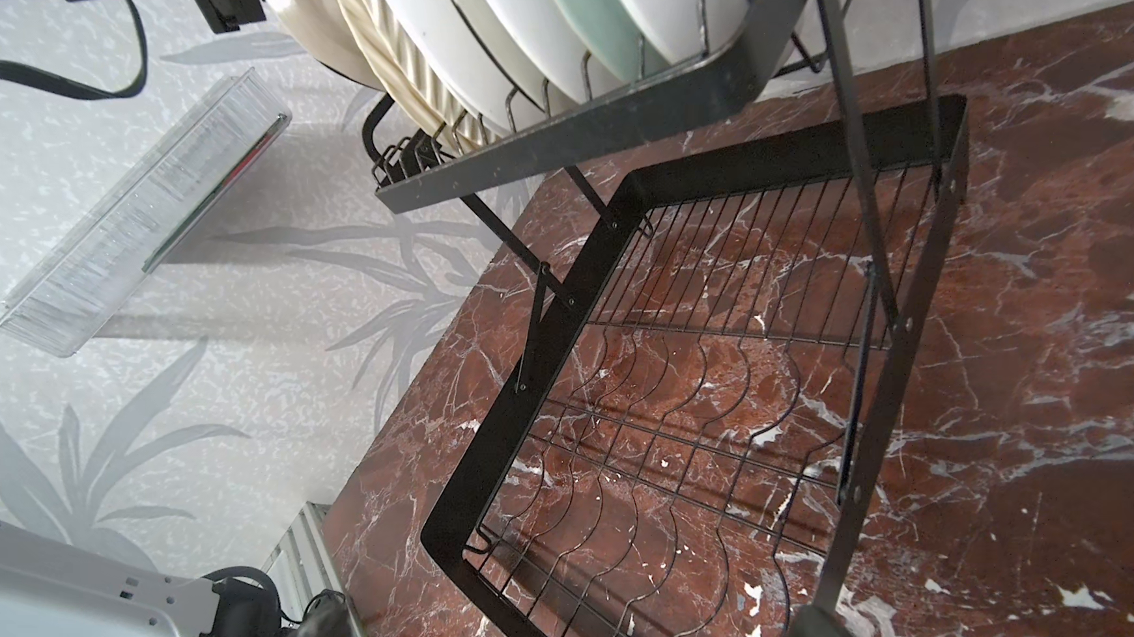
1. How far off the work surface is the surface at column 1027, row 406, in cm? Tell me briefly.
It's 0 cm up.
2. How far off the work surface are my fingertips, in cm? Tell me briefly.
I'd estimate 22 cm.
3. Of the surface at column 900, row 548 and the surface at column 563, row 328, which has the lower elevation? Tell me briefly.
It's the surface at column 900, row 548.
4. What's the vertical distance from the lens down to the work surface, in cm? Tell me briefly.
The camera is at 30 cm.
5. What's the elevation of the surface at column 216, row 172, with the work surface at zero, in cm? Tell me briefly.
Its height is 34 cm.
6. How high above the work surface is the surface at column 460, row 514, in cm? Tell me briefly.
It's 5 cm up.
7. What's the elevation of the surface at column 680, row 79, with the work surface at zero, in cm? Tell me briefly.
It's 25 cm up.
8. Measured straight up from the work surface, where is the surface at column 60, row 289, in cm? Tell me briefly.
It's 37 cm up.
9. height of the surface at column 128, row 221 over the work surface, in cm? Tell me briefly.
Its height is 37 cm.
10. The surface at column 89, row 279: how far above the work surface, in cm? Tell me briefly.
Its height is 36 cm.
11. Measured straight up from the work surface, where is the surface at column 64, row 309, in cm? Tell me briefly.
Its height is 36 cm.
